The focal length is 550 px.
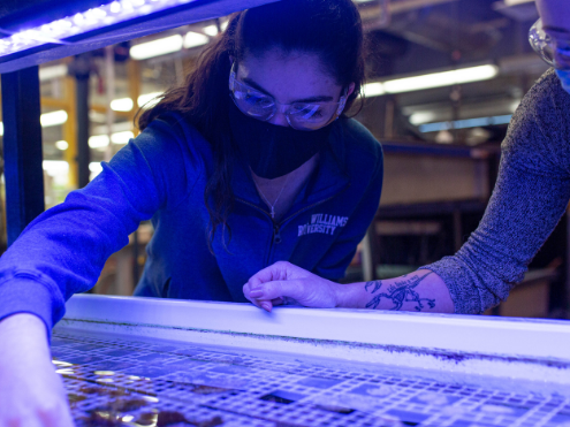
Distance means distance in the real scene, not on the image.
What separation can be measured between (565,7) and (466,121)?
11.4 metres

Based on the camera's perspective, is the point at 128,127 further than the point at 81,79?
Yes

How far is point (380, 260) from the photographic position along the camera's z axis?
3.37 meters

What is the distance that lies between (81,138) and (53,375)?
10.5 ft

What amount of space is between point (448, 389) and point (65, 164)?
23.7ft

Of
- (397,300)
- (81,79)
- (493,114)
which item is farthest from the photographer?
(493,114)

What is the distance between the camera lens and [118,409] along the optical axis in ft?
2.00

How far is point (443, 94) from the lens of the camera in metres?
10.8

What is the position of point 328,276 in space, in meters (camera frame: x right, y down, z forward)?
(0.11, 0.16, 1.38)

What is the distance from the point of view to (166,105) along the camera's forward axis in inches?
47.1

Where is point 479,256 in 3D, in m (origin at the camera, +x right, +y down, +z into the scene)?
(0.40, 0.09, 1.17)

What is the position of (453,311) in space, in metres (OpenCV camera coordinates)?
(0.34, 0.20, 1.14)

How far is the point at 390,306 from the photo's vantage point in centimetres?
112

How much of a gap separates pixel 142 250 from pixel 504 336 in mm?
4199

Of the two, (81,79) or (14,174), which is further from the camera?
(81,79)

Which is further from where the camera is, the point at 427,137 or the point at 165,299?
the point at 427,137

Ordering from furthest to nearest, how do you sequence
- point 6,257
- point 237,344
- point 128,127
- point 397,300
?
point 128,127 > point 397,300 > point 237,344 > point 6,257

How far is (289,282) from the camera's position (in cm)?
94

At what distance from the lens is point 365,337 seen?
0.80m

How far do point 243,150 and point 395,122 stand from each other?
975 centimetres

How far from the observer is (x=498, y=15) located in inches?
311

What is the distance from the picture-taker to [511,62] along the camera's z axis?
21.3 ft

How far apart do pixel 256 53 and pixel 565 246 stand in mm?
2957
